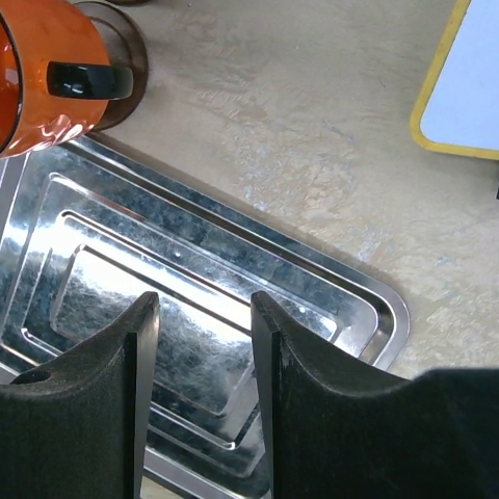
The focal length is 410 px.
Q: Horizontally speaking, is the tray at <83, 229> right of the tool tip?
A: No
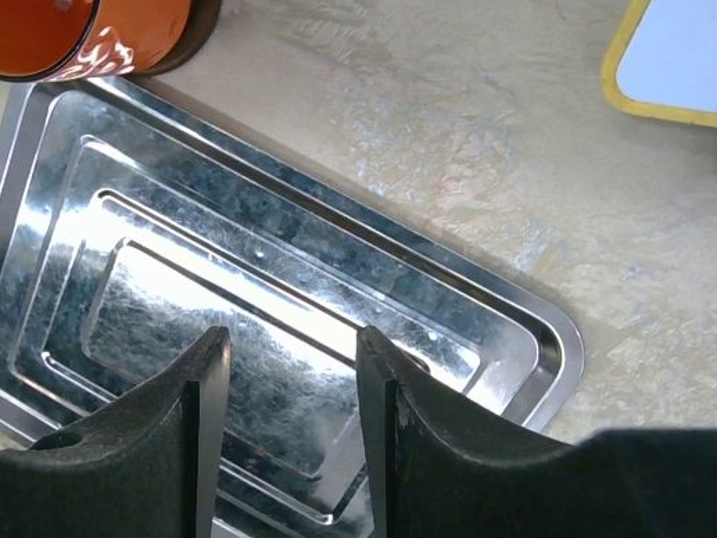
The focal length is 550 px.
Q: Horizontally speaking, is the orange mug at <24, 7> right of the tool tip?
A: No
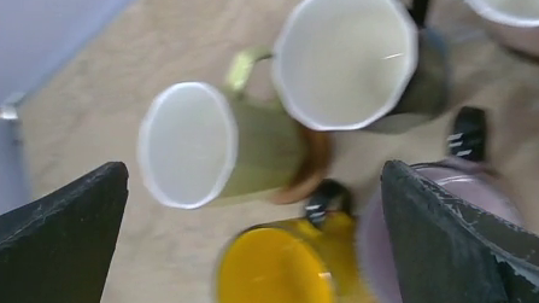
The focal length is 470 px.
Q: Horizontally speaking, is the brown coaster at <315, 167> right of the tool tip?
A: Yes
